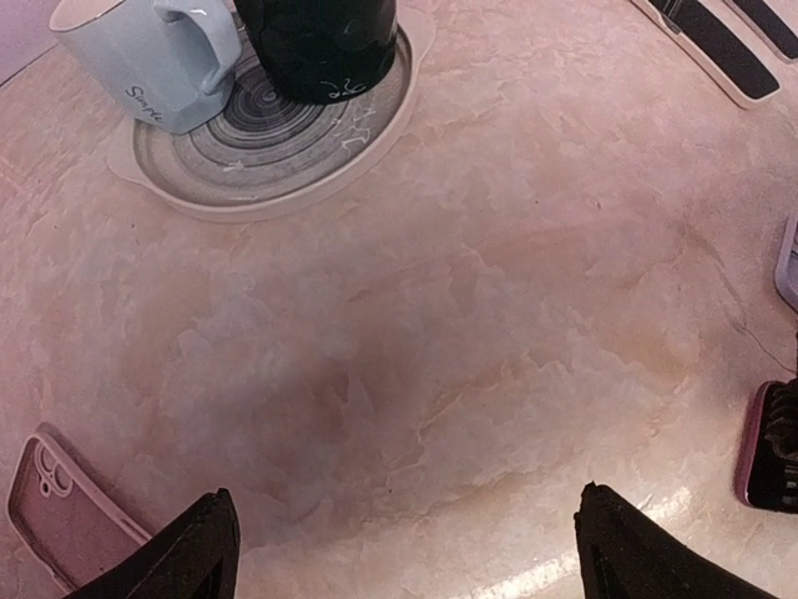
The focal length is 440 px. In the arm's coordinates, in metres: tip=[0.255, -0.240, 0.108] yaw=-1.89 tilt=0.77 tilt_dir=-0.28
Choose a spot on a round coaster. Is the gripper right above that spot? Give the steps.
Round coaster: at (268, 137)
Going straight down, the gripper lands at: (414, 479)
Error right in the picture ≈ -0.080 m
Error up in the picture ≈ 0.186 m
Picture right, in the arm's axes = (cos(yaw), sin(yaw)) = (cos(-1.89), sin(-1.89)) = (-0.314, -0.949)
Picture up, in the arm's axes = (-sin(yaw), cos(yaw)) = (0.949, -0.314)
Move = error right · picture right + error up · picture up = -0.080 · (-0.314, -0.949) + 0.186 · (0.949, -0.314) = (0.202, 0.018) m
Target = tip + move = (0.255, -0.240) + (0.202, 0.018) = (0.457, -0.222) m
Length of the move = √(0.202² + 0.018²) = 0.203 m
Lined up (within 0.02 m)? 0.203 ≥ 0.02, so no
